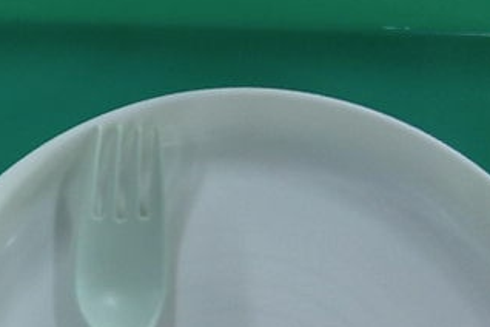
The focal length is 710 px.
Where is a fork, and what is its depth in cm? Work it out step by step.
Pixel: (120, 259)
Edges: (82, 315), (159, 315)
Span in pixels = 159 - 82 = 77 px
Actual span ~ 2.0 cm
Depth = focal length * actual span / span in pixels = 710 * 2.0 / 77 = 18.4 cm
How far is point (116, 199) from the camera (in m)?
0.184
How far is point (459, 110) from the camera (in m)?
0.197
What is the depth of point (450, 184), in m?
0.181
